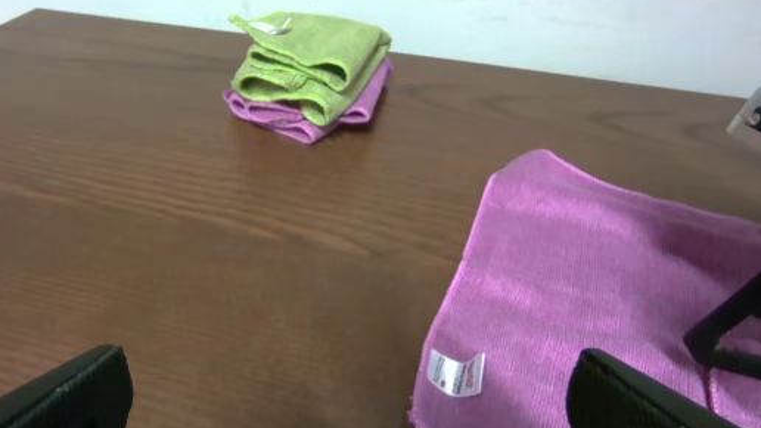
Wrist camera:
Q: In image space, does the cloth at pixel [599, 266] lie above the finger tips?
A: yes
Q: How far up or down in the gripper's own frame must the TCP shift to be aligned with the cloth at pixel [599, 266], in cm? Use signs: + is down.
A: 11
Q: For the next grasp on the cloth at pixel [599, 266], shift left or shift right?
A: right
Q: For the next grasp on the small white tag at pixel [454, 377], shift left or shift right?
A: right
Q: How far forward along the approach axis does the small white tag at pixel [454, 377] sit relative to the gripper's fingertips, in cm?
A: 12
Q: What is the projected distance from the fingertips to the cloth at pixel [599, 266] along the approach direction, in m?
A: 0.21
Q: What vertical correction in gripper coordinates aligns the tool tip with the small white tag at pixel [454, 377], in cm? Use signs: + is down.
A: 13
